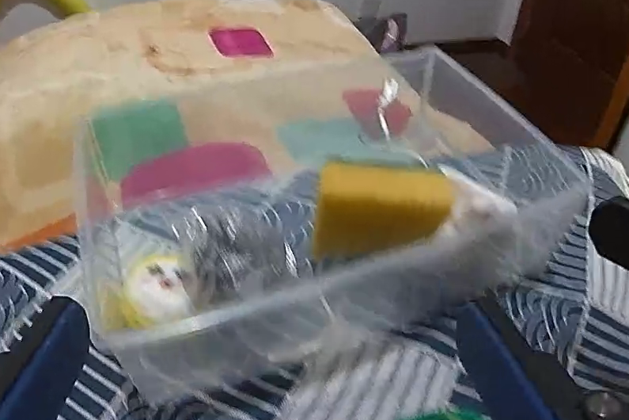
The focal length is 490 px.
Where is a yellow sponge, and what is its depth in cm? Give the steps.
Location: (372, 209)
Edge pixels: (317, 209), (445, 219)
Apparent size = √((445 − 317)² + (219 − 209)²) = 128 px
Physical size ≈ 6.2 cm
Distance = focal length × physical size ÷ apparent size = 490 × 6.2 ÷ 128 = 23.7 cm
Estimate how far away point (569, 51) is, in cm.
183.2
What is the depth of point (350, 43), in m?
0.81
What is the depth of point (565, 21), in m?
1.81
